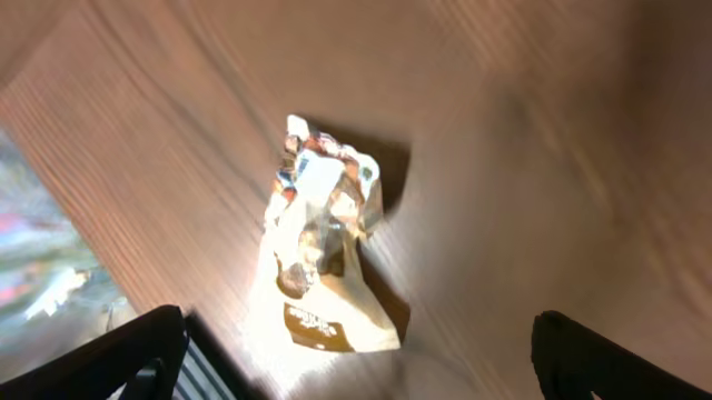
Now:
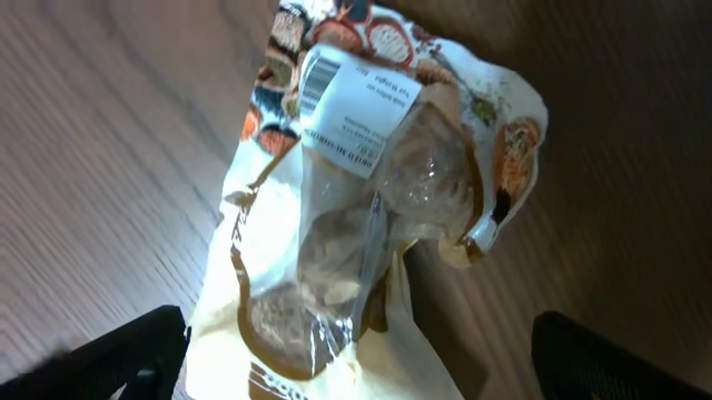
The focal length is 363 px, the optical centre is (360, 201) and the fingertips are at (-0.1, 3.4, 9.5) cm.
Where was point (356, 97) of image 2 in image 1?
[319, 171]
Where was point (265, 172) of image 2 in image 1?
[282, 207]
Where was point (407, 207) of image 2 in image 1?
[338, 216]
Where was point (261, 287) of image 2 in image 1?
[288, 266]
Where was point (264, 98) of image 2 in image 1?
[283, 176]
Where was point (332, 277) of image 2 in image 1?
[309, 248]
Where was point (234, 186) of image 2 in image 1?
[271, 215]
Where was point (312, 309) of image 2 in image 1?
[303, 266]
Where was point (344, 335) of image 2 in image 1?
[315, 274]
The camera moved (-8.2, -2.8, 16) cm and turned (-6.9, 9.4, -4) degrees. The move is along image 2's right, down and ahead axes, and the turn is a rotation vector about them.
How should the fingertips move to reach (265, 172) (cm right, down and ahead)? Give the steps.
In image 1: (282, 207)
Lens distortion: small
Without the rotation = (282, 207) rotated by (6.9, -9.4, 4) degrees = (217, 154)
Parallax in x = 217 - 265 = -48 px
Pixels from centre = 217 - 360 = -143 px
Depth = (focal length * move right - pixels from centre * move ahead) / parallax = (363 * (-8.2) - (-143) * 16) / (-48) = (-2976.6 - (-2288)) / (-48) = -688.6 / (-48) = 14.3 cm
Right of the camera = (x - centre x) * depth / focal length = (265 - 360) * 14.3 / 363 = -3.7 cm
Down from the camera = (y - centre y) * depth / focal length = (172 - 201) * 14.3 / 363 = -1.1 cm
Offset = (right, down, depth) - fingertips = (-3.7, -1.1, 14.3) - (-0.1, 3.4, 9.5) = (-3.6, -4.5, 4.8) cm
Is that point where the fingertips would close? no
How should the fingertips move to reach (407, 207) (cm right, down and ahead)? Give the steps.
In image 1: (338, 216)
Lens distortion: small
Without the rotation = (338, 216) rotated by (6.9, -9.4, 4) degrees = (277, 168)
Parallax in x = 277 - 407 = -130 px
Pixels from centre = 277 - 360 = -83 px
Depth = (focal length * move right - pixels from centre * move ahead) / parallax = (363 * (-8.2) - (-83) * 16) / (-130) = (-2976.6 - (-1328)) / (-130) = -1648.6 / (-130) = 12.7 cm
Right of the camera = (x - centre x) * depth / focal length = (407 - 360) * 12.7 / 363 = 1.6 cm
Down from the camera = (y - centre y) * depth / focal length = (207 - 201) * 12.7 / 363 = 0.2 cm
Offset = (right, down, depth) - fingertips = (1.6, 0.2, 12.7) - (-0.1, 3.4, 9.5) = (1.7, -3.2, 3.2) cm
Is that point where the fingertips would close? no
